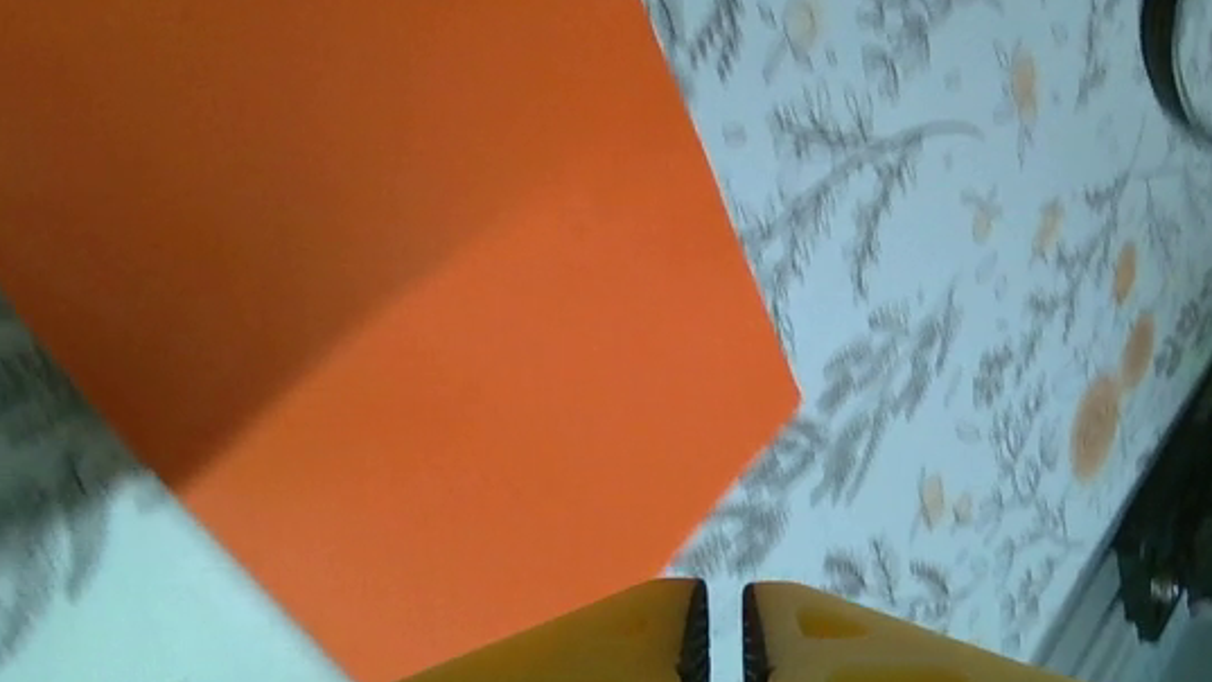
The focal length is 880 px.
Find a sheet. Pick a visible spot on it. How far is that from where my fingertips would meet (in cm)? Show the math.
Where the fingertips would meet: at (726, 619), depth ≈ 9.4 cm
Sheet: at (389, 206), depth ≈ 12.3 cm
Forward = object depth - fingertip depth = 12.3 - 9.4 = 2.9 cm
Right of the fingertips ≈ -4.7 cm
Down from the fingertips ≈ -4.7 cm
Total distance = √(forward² + right² + down²) = √(2.9² + (-4.7)² + (-4.7)²) = 7.3 cm
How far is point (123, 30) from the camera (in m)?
0.098
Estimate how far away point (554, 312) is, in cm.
14.5
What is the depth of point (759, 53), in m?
0.168
